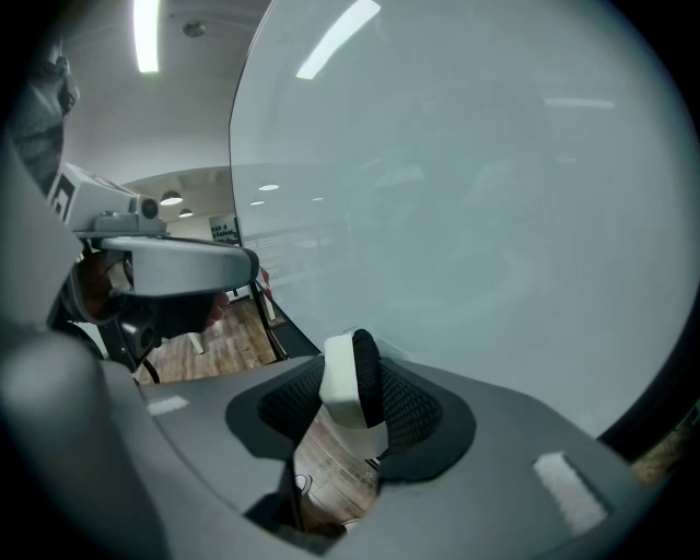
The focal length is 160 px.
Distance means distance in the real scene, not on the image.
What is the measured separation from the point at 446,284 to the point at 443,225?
32mm

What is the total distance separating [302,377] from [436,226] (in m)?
0.109

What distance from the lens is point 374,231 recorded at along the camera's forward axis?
0.112m

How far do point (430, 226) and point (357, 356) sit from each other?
0.089 meters

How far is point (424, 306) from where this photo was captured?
3.85 inches

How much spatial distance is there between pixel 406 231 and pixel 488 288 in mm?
54

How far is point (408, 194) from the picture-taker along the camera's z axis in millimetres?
84

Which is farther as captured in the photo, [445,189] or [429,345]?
[429,345]

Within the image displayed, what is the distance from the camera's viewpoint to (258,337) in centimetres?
176.5

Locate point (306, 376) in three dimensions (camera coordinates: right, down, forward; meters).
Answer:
(-0.026, 0.058, 0.086)

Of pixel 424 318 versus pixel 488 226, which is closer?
pixel 488 226

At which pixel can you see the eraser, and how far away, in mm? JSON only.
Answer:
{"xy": [340, 377], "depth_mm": 96}

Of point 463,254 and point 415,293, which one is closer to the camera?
point 463,254

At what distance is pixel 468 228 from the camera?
0.215 ft

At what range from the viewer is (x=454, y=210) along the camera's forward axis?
6.8cm

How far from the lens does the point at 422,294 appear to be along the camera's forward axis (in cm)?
9.7

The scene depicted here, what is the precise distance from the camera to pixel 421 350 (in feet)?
0.359

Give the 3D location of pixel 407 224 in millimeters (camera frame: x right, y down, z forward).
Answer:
(33, -31, 91)
